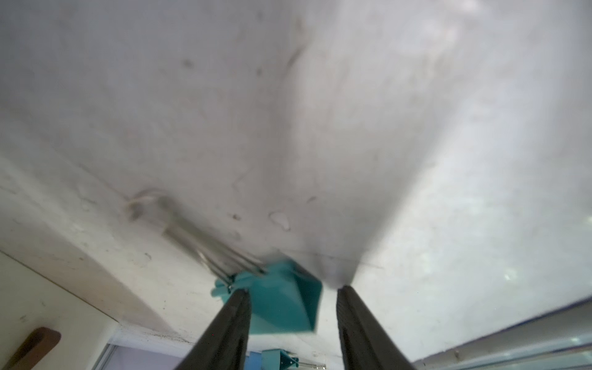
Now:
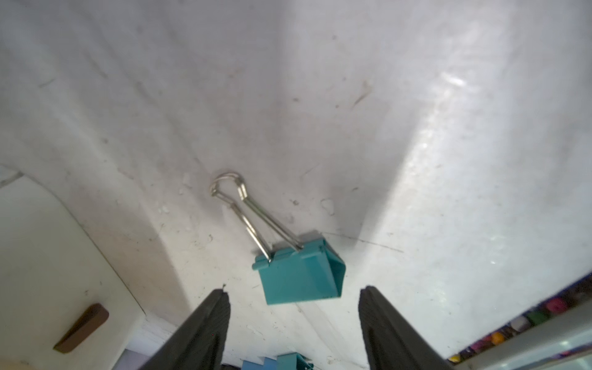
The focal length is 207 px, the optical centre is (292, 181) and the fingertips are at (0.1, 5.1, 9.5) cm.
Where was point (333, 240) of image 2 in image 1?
[299, 258]
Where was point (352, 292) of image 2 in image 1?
[329, 305]
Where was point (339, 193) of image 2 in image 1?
[292, 204]
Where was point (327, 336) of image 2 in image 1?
[307, 338]
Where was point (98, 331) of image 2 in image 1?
[51, 353]
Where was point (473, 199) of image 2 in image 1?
[481, 208]
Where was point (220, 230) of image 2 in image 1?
[156, 248]
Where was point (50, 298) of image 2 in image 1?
out of view
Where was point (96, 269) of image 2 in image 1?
[32, 291]
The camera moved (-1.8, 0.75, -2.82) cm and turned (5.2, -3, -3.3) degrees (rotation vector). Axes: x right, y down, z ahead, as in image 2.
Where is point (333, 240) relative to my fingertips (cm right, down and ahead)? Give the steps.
Same point in image 1: (299, 258)
Lens distortion: small
Corrected for the turn = (299, 258) rotated by (-5.2, 3, 3.3) degrees = (305, 281)
Parallax in y = 281 − 240 = 41 px
Pixels from centre = 281 − 181 = 100 px
Depth = (focal length × move down − pixels from centre × move ahead) / parallax = (207 × 0.75 − 100 × (-2.82)) / 41 = (155.25 − (-282)) / 41 = 437.25 / 41 = 10.7 cm
Right of the camera ≈ 2.1 cm
Down from the camera ≈ 2.8 cm
Offset = (right, down, depth) − fingertips = (2.1, 2.8, 10.7) − (0.1, 5.1, 9.5) = (2.0, -2.3, 1.2) cm
If I closed now, would that point be between the fingertips? no
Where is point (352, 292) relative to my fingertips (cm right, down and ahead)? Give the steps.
Same point in image 1: (329, 305)
Lens distortion: small
Corrected for the turn = (329, 305) rotated by (-5.2, 3, 3.3) degrees = (335, 336)
Parallax in y = 336 − 292 = 44 px
Pixels from centre = 336 − 181 = 155 px
Depth = (focal length × move down − pixels from centre × move ahead) / parallax = (207 × 0.75 − 155 × (-2.82)) / 44 = (155.25 − (-437.1)) / 44 = 592.35 / 44 = 13.5 cm
Right of the camera ≈ 3.9 cm
Down from the camera ≈ 6.7 cm
Offset = (right, down, depth) − fingertips = (3.9, 6.7, 13.5) − (0.1, 5.1, 9.5) = (3.8, 1.6, 4.0) cm
If I closed now, would that point be between the fingertips? no
